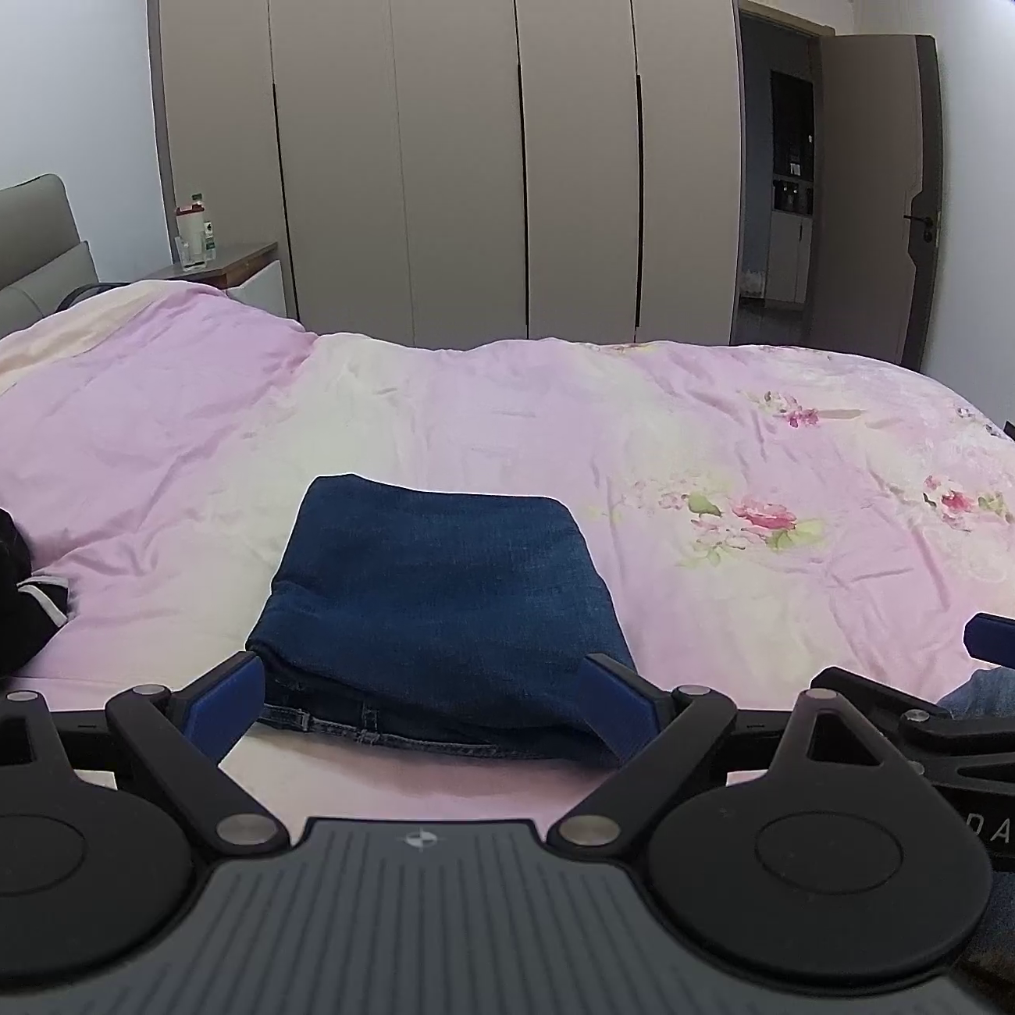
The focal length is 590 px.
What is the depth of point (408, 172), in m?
1.846
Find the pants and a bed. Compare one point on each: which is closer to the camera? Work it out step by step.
Pants: pixel (440, 610), depth ~ 44.2 cm
Bed: pixel (495, 436), depth ~ 74.2 cm
Compare the depths: 44.2 < 74.2
Closer: pants
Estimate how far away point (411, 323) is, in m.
2.165
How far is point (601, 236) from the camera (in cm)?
195.3
